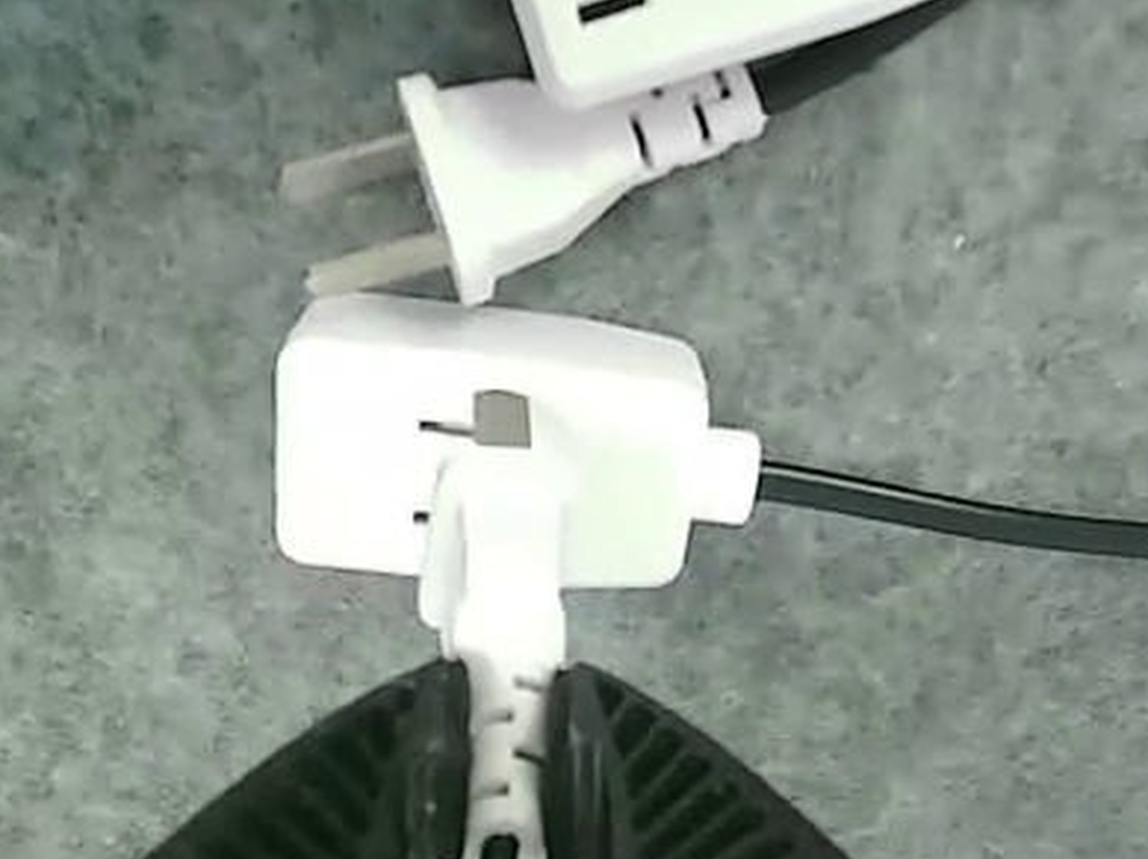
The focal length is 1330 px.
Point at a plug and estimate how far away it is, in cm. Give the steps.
Position in the image: (523, 169)
Edge pixels: (521, 82), (524, 268)
Apparent size = sqrt((524 - 521)^2 + (268 - 82)^2) = 186 px
True size ≈ 2.0 cm
Depth = focal length * true size / apparent size = 1330 * 2.0 / 186 = 14.3 cm
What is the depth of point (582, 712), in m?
0.121
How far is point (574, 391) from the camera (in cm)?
14.8
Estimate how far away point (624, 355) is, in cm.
15.2
